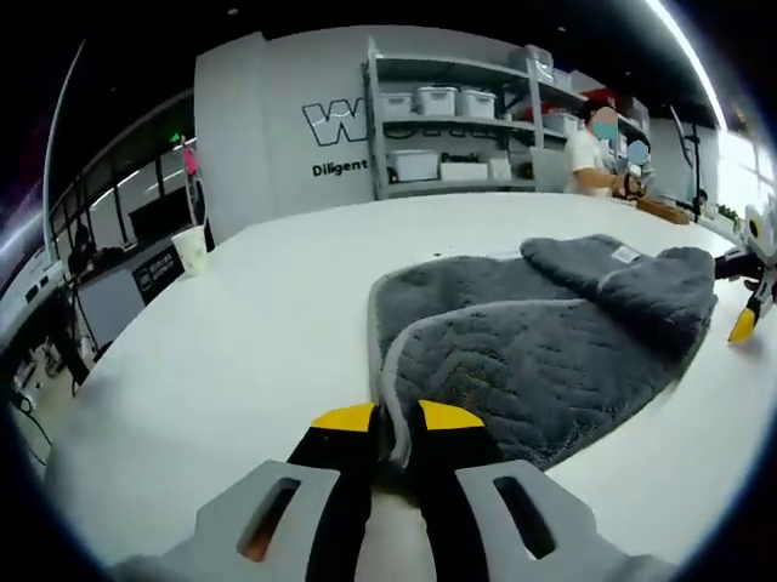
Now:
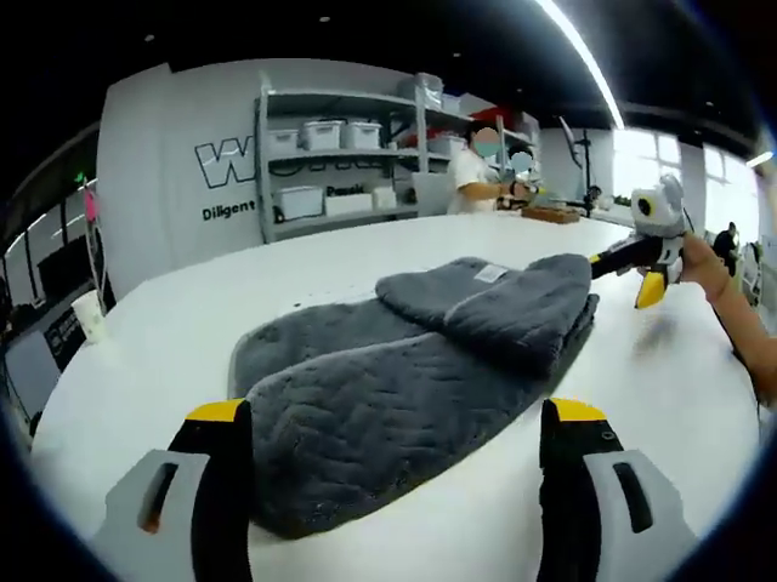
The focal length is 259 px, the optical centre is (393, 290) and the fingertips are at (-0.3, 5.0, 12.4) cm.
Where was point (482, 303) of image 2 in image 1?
[629, 278]
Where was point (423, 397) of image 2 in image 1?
[584, 359]
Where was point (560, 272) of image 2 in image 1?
[692, 263]
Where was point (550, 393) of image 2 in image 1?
[681, 376]
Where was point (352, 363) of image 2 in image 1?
[521, 314]
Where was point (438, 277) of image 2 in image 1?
[580, 247]
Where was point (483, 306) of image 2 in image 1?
[631, 280]
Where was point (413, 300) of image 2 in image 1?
[562, 263]
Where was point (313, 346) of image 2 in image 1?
[473, 293]
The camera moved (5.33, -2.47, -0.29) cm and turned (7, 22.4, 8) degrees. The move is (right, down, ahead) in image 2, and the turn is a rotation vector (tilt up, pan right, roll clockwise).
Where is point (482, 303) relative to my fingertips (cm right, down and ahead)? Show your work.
Match in image 1: (629, 278)
Lens distortion: too large to triangulate
Depth ≈ 23.4 cm
Right of the camera ≈ 8.4 cm
Down from the camera ≈ 1.2 cm
Offset = (right, down, depth) - fingertips = (8.4, 1.2, 23.4) - (-0.3, 5.0, 12.4) = (8.7, -3.8, 11.0) cm
If I closed now, would that point be between the fingertips? no
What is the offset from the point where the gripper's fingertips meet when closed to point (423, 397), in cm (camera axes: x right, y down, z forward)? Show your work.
Match in image 1: (584, 359)
Lens distortion: too large to triangulate
Depth ≈ 16.8 cm
Right of the camera ≈ 2.0 cm
Down from the camera ≈ 7.4 cm
Offset = (right, down, depth) - fingertips = (2.0, 7.4, 16.8) - (-0.3, 5.0, 12.4) = (2.3, 2.4, 4.4) cm
If I closed now, would that point be between the fingertips? no
